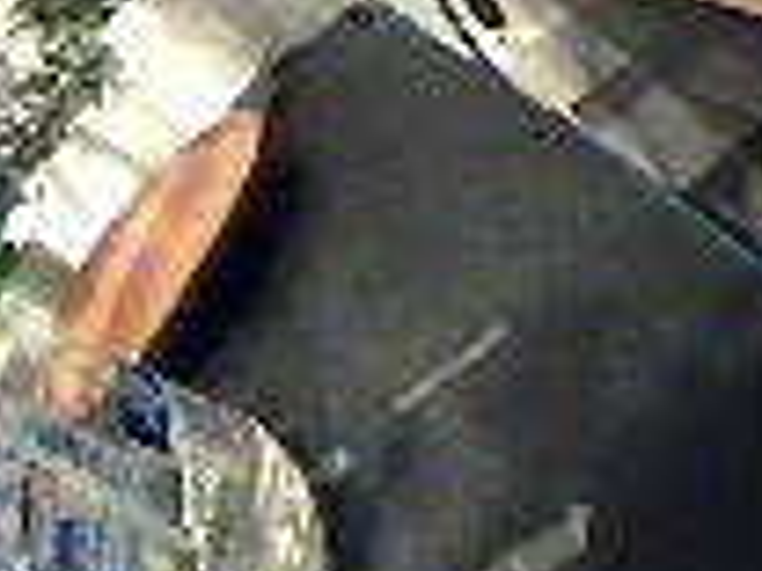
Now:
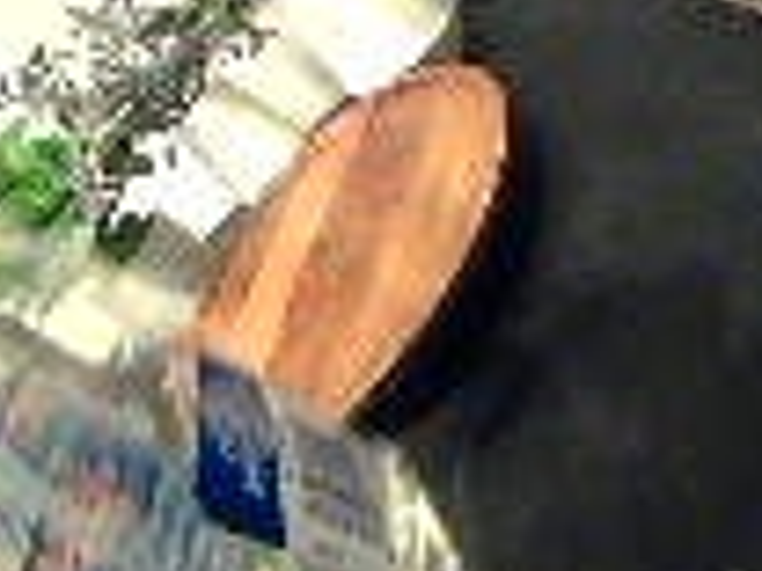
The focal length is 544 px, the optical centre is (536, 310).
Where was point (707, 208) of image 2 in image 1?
[382, 207]
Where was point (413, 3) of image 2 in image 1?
[230, 64]
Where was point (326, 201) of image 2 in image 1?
[145, 230]
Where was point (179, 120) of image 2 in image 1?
[46, 161]
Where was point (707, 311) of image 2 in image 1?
[361, 277]
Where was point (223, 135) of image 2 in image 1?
[81, 172]
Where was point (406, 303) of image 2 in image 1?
[176, 288]
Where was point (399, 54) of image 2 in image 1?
[215, 105]
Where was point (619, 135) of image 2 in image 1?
[349, 159]
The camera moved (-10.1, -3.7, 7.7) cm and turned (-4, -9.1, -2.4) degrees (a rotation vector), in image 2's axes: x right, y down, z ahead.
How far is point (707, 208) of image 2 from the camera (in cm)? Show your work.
Match in image 1: (382, 207)
Lens distortion: small
Without the rotation = (382, 207) rotated by (4, 9.1, 2.4) degrees = (475, 166)
Shift in x = 475 - 707 = -232 px
Pixels from centre = 475 - 536 = -61 px
Depth = (focal length * move right - pixels from centre * move ahead) / shift = (544 * (-10.1) - (-61) * 7.7) / (-232) = (-5494.4 - (-469.7)) / (-232) = -5024.7 / (-232) = 21.7 cm
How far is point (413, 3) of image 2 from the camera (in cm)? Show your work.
Match in image 1: (230, 64)
Lens distortion: too large to triangulate
Estimated depth ~ 33.3 cm
